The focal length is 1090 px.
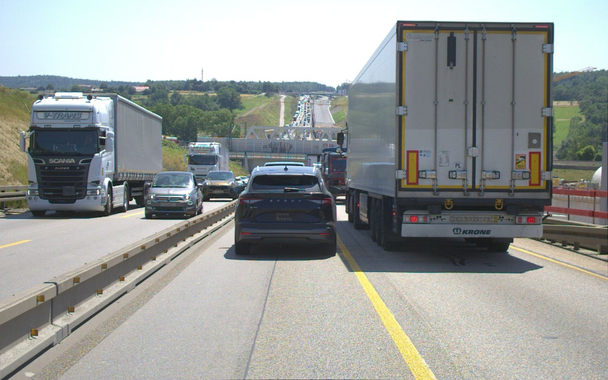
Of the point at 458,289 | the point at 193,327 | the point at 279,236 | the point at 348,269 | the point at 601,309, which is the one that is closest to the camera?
the point at 193,327

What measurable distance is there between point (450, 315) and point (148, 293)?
12.4ft

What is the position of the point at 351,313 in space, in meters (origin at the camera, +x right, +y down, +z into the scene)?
(0.54, 1.37, 11.71)

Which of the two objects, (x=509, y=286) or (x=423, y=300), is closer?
(x=423, y=300)

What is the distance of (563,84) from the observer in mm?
17455

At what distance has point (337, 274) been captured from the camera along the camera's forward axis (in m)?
15.8

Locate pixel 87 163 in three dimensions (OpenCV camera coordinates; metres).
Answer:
(-6.86, -0.71, 34.64)

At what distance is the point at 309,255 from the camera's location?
63.8ft

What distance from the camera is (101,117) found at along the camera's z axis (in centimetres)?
3479

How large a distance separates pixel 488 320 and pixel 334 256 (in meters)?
7.97

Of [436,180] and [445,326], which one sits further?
[436,180]

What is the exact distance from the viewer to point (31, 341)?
27.8ft

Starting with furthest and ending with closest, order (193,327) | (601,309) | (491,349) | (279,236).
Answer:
(279,236) → (601,309) → (193,327) → (491,349)

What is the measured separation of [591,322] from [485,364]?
2.86m

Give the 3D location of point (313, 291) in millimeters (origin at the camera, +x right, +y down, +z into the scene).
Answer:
(146, 1317, 13714)

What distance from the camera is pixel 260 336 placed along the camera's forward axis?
391 inches

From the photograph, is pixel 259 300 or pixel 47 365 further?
pixel 259 300

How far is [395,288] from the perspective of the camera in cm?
1404

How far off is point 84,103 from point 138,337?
1029 inches

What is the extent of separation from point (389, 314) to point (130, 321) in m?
2.70

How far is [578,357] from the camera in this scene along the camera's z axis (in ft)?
29.6

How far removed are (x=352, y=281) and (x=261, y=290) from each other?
1.72 meters

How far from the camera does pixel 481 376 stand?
8046 millimetres
